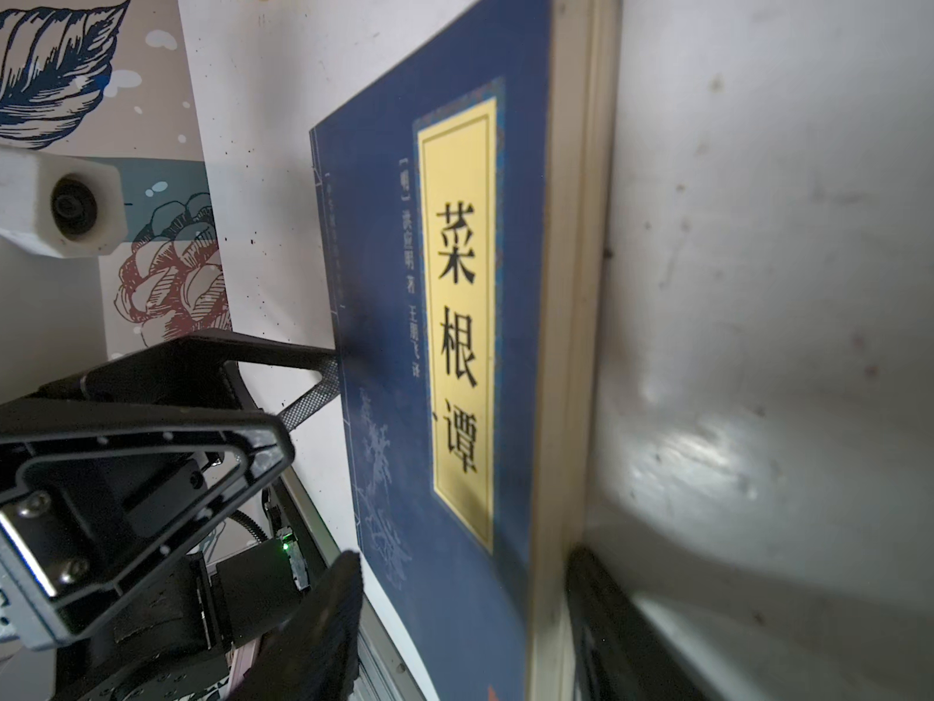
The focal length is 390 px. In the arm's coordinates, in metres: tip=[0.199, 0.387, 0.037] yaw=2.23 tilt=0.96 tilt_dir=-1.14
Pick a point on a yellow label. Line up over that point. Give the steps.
Yellow label: pixel (455, 142)
Going straight down, the gripper lands at: (491, 552)
Offset right in the picture: about -0.014 m
Offset up in the picture: about 0.090 m
Picture right, in the arm's axes = (cos(yaw), sin(yaw)) = (cos(2.23), sin(2.23)) = (-0.612, 0.790)
Picture up, in the arm's axes = (-sin(yaw), cos(yaw)) = (-0.790, -0.612)
Move = offset right * picture right + offset up * picture up = -0.014 * (-0.612, 0.790) + 0.090 * (-0.790, -0.612) = (-0.063, -0.066) m
Target = tip + move = (0.199, 0.387) + (-0.063, -0.066) = (0.136, 0.321) m
Length of the move = sqrt((-0.063)^2 + (-0.066)^2) = 0.091 m
Lined up before moving (within 0.02 m)? 0.091 >= 0.02, so no
